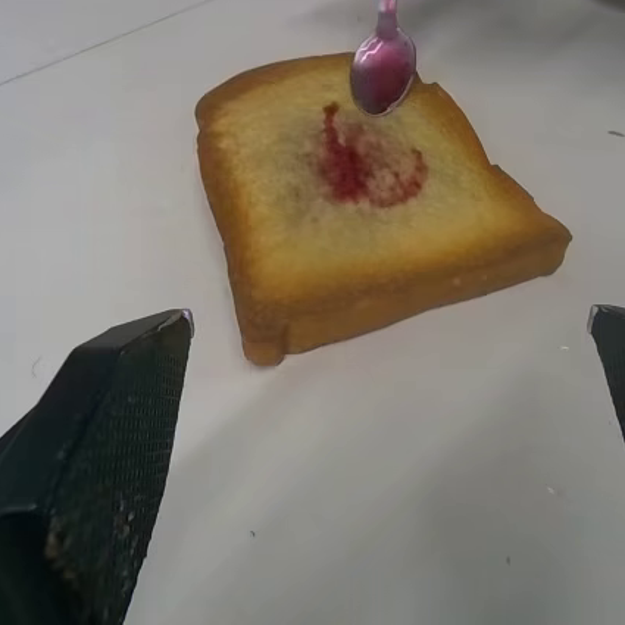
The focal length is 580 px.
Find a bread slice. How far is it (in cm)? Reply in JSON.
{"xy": [361, 221], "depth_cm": 19.0}
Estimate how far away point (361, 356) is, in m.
0.182
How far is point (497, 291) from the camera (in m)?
0.196
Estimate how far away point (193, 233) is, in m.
0.219
